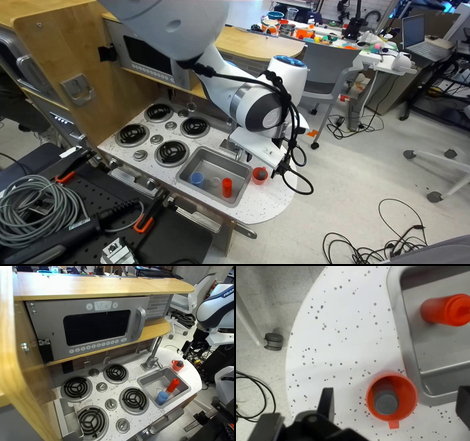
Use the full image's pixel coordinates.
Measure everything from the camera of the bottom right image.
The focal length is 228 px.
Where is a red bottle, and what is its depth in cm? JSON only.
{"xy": [446, 310], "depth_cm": 23.3}
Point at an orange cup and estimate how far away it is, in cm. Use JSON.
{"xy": [406, 393], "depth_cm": 24.3}
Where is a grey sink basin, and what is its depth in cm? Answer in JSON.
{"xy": [407, 344], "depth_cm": 25.9}
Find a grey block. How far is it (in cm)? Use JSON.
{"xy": [386, 404], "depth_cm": 22.7}
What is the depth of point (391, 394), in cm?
22.9
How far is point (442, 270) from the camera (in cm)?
29.9
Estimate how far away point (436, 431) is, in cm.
27.8
